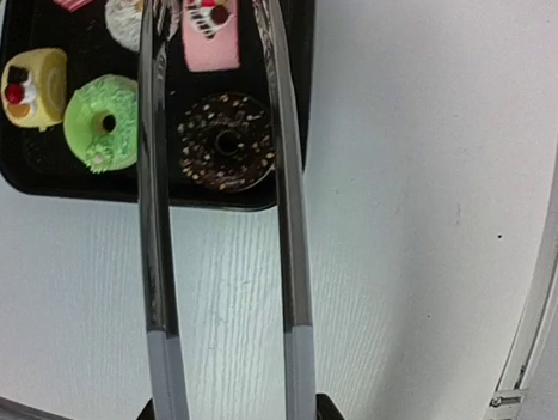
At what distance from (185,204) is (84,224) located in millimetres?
94

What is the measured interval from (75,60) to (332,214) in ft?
0.766

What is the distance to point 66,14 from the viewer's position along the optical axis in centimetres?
27.3

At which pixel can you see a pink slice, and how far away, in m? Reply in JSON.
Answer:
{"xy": [209, 19], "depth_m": 0.231}

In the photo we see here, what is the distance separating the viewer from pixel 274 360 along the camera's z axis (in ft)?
1.069

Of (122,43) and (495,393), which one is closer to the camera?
(122,43)

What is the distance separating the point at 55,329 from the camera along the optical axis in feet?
1.040

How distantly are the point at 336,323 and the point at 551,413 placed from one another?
255 mm

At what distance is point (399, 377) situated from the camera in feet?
1.090

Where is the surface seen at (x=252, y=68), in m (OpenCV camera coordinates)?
(-0.018, -0.102, 0.286)

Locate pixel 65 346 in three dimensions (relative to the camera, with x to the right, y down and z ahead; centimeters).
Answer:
(-19.0, 12.4, 32.0)

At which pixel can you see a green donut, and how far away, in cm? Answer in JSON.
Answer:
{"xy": [102, 122], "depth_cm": 27.0}

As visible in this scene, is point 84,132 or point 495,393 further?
point 495,393

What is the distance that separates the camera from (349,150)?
0.299 meters

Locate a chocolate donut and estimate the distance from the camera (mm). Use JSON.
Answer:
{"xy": [225, 142], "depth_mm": 274}

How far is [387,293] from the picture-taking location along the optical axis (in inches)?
12.53

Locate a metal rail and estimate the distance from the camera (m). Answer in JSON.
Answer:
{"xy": [556, 218], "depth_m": 0.331}

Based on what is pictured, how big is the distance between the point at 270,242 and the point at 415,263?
0.384ft

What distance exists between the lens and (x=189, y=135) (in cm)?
26.2

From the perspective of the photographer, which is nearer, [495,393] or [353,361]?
[353,361]

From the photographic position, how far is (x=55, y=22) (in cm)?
27.3
